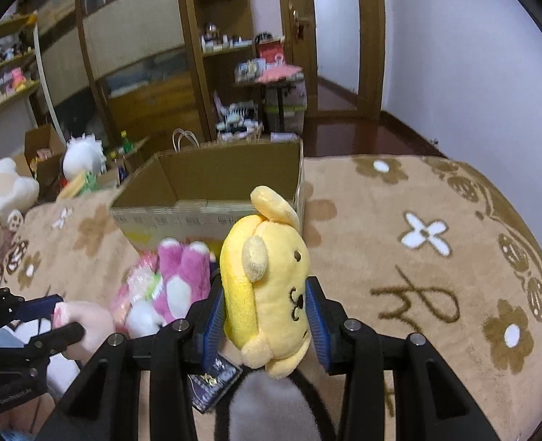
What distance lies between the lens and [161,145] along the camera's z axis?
135.6 centimetres

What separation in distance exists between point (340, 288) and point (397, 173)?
0.937 ft

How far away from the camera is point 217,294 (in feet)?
0.32

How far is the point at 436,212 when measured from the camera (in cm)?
31.2

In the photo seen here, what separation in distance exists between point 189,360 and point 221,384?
156 mm

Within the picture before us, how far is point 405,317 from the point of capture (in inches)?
8.19

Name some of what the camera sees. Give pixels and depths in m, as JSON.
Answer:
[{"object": "yellow plush dog", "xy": [267, 293], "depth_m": 0.105}, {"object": "flowered carpet", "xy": [432, 267], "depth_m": 0.243}]

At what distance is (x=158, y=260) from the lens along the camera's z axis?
0.29m

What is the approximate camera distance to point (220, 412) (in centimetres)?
16.0

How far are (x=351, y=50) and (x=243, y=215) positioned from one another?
81.44 inches

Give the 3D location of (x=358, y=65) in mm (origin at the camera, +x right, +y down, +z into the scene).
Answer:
(787, -1390, 1553)

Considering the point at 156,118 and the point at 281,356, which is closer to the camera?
the point at 281,356

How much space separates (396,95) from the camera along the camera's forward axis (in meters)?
1.57

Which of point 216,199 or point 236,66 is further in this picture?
point 236,66

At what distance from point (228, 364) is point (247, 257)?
0.496 ft

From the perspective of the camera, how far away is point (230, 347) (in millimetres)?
215

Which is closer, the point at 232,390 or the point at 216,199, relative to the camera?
the point at 232,390

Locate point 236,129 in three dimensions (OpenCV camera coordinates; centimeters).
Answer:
(-19.7, -51.8, 120.4)
